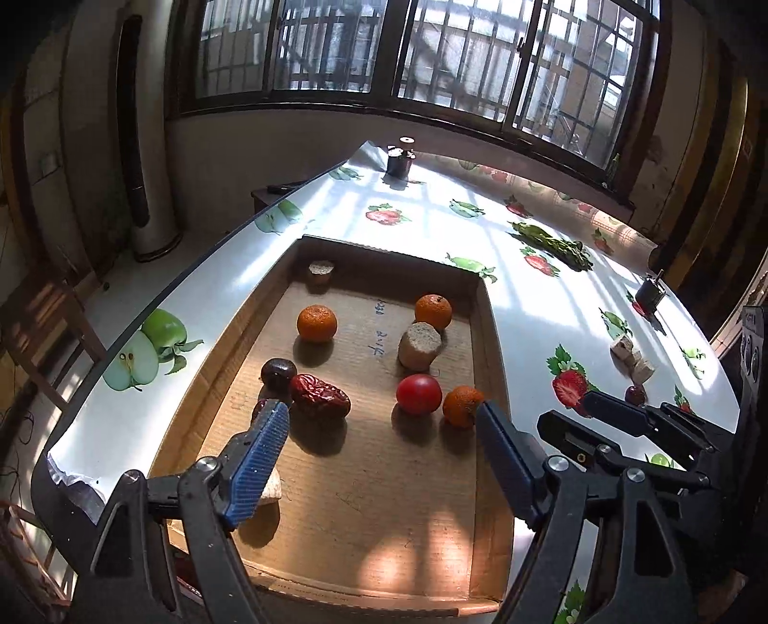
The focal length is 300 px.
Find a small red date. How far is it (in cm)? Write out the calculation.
Location: (313, 395)
Edges: (290, 383), (348, 412)
Size in pixels = √((348 − 290)² + (412 − 383)²) = 65 px
Actual size ≈ 4.3 cm
Distance = focal length × actual size ÷ size in pixels = 300 × 4.3 ÷ 65 = 19.8 cm
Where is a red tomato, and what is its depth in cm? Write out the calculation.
Location: (420, 395)
Edges: (396, 397), (441, 390)
Size in pixels = √((441 − 396)² + (397 − 390)²) = 46 px
Actual size ≈ 3.2 cm
Distance = focal length × actual size ÷ size in pixels = 300 × 3.2 ÷ 46 = 20.9 cm
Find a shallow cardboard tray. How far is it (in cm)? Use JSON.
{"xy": [393, 514], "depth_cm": 15.7}
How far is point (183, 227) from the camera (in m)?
1.66
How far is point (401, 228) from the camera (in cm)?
43.1
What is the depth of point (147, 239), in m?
1.34
